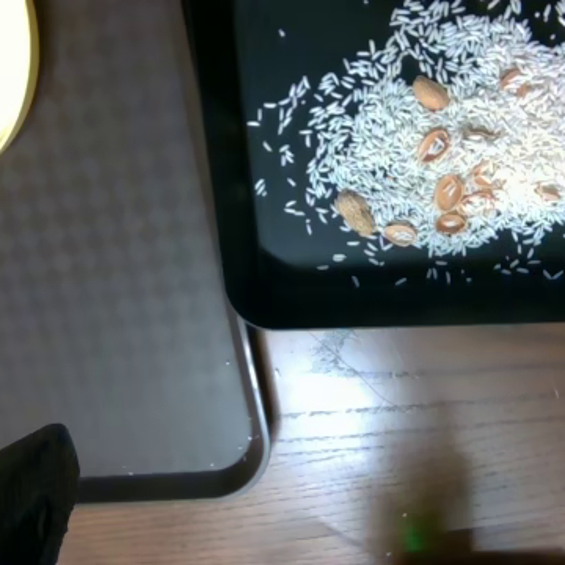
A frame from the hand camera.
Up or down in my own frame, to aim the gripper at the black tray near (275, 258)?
down
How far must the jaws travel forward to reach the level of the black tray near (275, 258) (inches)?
8.1 in
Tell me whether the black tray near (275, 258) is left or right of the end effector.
left
